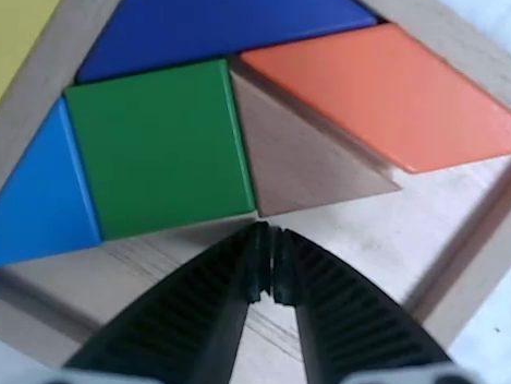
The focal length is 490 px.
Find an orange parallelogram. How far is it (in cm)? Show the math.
Location: (390, 96)
Edges: (365, 145), (428, 51)
Span in the image = sqrt((428 - 365)^2 + (145 - 51)^2) = 113 px
Physical span: about 2.6 cm
Distance = focal length * physical span / span in the image = 490 * 2.6 / 113 = 11.3 cm
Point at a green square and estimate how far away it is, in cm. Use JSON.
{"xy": [156, 146], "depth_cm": 11.1}
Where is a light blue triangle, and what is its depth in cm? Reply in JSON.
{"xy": [32, 213], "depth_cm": 11.1}
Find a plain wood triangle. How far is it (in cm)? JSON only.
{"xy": [299, 163], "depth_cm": 11.3}
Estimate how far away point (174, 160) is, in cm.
11.1
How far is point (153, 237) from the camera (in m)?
0.123
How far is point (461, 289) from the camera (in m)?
0.124
